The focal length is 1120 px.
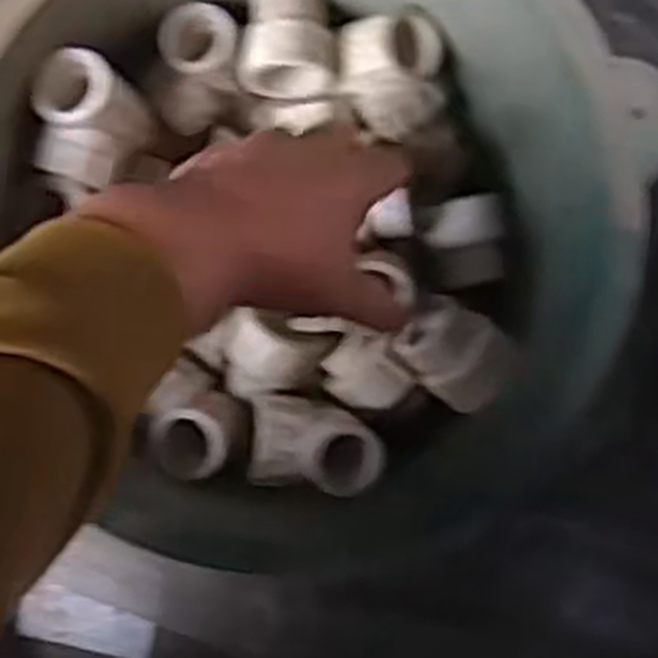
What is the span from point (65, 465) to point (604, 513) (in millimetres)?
358

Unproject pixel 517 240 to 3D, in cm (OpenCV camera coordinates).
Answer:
(8.8, -4.1, 52.9)

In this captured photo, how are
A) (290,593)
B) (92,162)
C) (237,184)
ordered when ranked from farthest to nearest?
(290,593) > (92,162) > (237,184)

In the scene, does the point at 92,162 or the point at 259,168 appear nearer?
the point at 259,168

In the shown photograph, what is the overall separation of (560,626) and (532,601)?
19mm

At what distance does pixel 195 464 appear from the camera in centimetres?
49.1

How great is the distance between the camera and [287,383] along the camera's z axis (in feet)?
1.655

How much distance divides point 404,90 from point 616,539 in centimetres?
25.4

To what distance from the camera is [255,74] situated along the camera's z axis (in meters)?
0.519

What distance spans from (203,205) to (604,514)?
0.317 meters

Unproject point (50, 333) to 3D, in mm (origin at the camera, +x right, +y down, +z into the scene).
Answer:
(-75, 1, 297)

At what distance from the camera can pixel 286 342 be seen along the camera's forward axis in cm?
49.5

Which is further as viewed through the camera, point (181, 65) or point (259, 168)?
point (181, 65)

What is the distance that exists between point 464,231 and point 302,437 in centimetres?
12.7

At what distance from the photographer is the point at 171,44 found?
0.513 m

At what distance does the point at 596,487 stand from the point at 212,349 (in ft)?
0.709

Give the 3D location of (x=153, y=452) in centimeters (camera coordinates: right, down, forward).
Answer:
(-7.7, 5.4, 48.8)

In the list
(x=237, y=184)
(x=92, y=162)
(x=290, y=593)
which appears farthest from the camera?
(x=290, y=593)

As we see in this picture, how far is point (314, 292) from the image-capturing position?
1.274 feet

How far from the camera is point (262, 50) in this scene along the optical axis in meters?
0.512

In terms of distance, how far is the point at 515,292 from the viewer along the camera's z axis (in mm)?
524

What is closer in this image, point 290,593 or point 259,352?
point 259,352

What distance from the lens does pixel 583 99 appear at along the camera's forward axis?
0.458 metres
